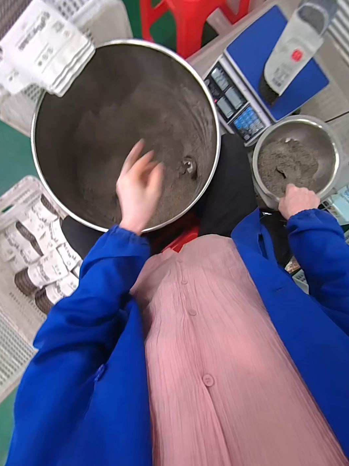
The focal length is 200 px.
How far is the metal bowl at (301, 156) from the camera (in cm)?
65.6
